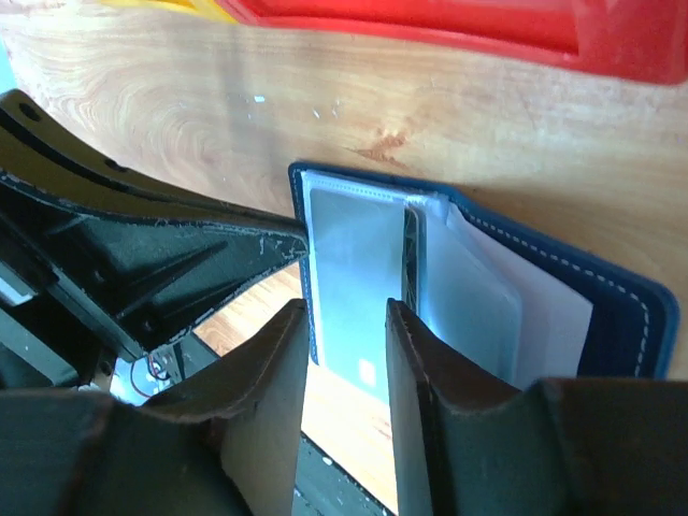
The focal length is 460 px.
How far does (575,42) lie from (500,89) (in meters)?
0.05

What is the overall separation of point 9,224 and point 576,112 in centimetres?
16.5

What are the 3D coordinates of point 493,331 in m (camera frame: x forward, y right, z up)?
(0.143, 0.047, -0.023)

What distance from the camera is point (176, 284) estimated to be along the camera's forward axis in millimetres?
183

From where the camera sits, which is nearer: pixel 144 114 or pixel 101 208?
pixel 101 208

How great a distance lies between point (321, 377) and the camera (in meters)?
0.26

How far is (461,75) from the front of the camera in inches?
5.04

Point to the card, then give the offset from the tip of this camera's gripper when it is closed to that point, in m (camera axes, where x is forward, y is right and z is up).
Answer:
[357, 258], offset (0.032, 0.011, 0.017)

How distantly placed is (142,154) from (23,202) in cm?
20.0

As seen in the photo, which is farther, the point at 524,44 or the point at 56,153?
the point at 56,153

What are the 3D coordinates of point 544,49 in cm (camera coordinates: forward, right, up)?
(7.9, 3.5, 3.6)

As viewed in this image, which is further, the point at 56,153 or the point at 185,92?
the point at 185,92

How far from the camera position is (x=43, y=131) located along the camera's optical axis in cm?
16.1

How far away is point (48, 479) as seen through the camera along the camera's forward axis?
30 millimetres

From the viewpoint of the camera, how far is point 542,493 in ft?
0.12

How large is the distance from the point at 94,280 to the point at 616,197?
6.61 inches

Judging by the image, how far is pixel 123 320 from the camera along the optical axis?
174mm

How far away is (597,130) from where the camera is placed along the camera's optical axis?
10.8cm
